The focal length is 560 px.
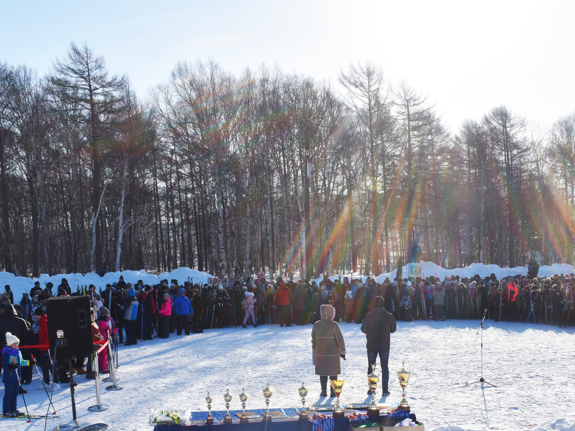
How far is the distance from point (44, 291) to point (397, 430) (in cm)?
1347

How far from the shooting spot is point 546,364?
10.7m

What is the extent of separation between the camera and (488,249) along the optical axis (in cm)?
4272

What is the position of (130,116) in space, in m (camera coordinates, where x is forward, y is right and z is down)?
(32.89, -9.02, -5.73)

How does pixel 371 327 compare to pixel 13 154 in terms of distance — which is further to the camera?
pixel 13 154

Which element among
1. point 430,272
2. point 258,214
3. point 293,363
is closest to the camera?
point 293,363

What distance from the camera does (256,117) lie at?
32.4 metres

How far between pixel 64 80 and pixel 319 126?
14501 millimetres

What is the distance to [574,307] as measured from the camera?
16.1 m

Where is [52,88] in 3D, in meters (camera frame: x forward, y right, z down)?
(31.89, -12.96, -7.03)

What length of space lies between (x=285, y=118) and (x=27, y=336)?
77.2ft

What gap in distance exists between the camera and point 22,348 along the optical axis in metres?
10.8

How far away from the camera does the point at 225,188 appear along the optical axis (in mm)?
32696

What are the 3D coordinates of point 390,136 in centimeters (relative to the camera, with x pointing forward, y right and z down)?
(3565, 665, -510)

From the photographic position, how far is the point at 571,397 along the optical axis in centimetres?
818

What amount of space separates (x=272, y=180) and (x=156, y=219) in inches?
465

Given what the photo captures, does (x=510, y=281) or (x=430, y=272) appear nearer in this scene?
(x=510, y=281)

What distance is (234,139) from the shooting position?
104ft

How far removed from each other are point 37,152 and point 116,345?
23.4m

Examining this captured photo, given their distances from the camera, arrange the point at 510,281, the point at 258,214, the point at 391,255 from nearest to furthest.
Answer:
the point at 510,281, the point at 258,214, the point at 391,255

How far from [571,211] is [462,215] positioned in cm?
899

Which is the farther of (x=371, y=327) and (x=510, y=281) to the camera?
(x=510, y=281)

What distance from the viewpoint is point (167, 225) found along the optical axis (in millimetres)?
47698
